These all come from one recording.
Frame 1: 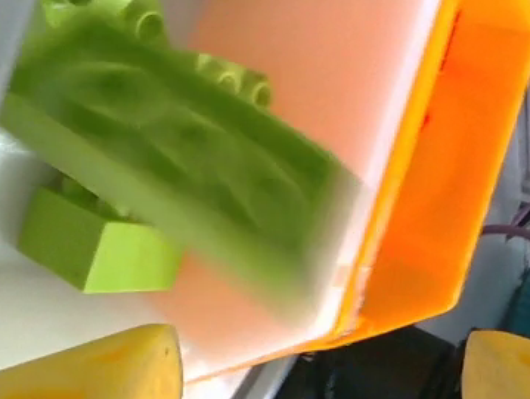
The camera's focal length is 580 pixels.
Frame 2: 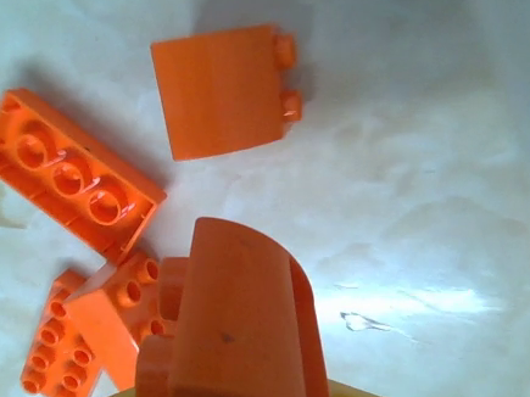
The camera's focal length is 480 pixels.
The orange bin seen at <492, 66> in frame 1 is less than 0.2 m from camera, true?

No

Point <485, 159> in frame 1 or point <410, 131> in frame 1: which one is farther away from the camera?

point <485, 159> in frame 1

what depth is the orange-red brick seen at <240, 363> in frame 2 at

Depth: 0.056 m.

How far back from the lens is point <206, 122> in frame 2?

Looks like 0.129 m.

